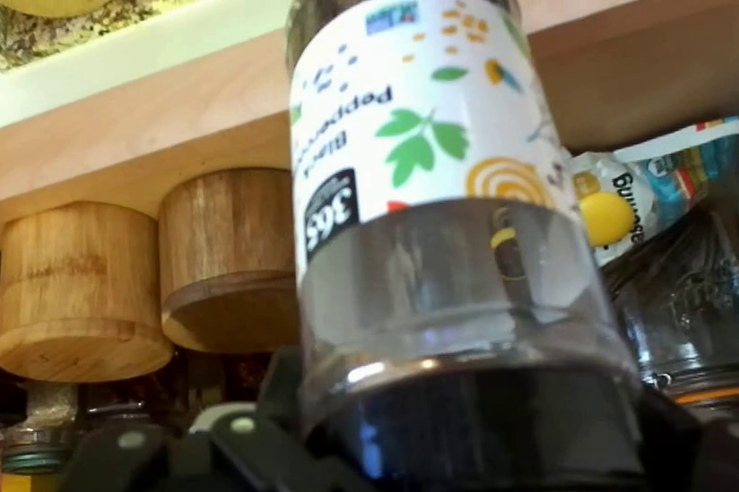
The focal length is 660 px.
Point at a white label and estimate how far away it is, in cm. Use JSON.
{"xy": [418, 106], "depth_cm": 14.7}
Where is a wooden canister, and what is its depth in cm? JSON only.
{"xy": [79, 306], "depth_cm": 30.9}
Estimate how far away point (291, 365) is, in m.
0.147
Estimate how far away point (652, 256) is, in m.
0.387
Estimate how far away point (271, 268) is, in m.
0.299
